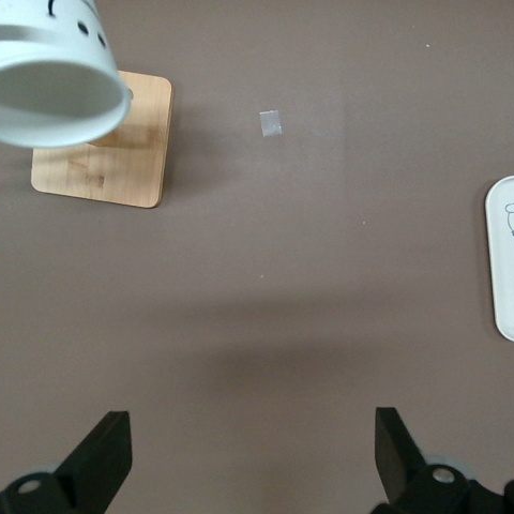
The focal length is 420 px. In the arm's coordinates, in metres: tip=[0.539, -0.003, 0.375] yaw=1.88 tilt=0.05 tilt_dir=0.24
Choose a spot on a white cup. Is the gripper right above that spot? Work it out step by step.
White cup: at (44, 86)
Where the gripper would land: (275, 269)
Offset right in the picture: about -0.130 m
Offset up in the picture: about 0.158 m
Picture right, in the arm's axes = (cos(yaw), sin(yaw)) = (cos(1.88), sin(1.88)) = (-0.304, 0.953)
Picture up, in the arm's axes = (-sin(yaw), cos(yaw)) = (-0.953, -0.304)
Move = offset right * picture right + offset up * picture up = -0.130 * (-0.304, 0.953) + 0.158 * (-0.953, -0.304) = (-0.111, -0.172) m
Target = tip + move = (0.539, -0.003) + (-0.111, -0.172) = (0.428, -0.175) m
Distance to move = sqrt((-0.111)^2 + (-0.172)^2) = 0.205 m
Lined up (within 0.02 m)? 0.205 >= 0.02, so no
